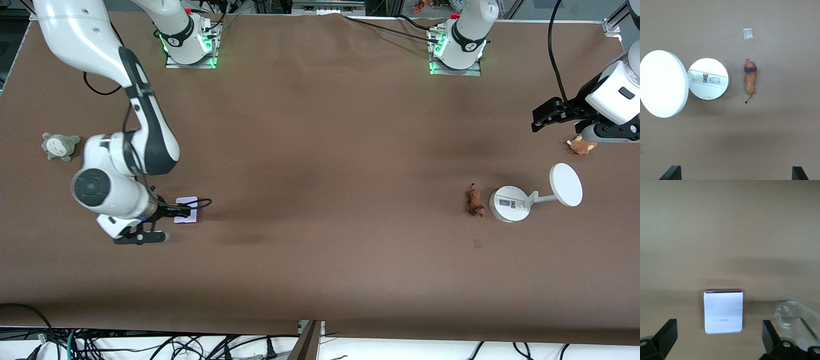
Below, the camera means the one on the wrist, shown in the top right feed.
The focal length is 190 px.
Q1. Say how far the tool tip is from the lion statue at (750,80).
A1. 0.363 metres.

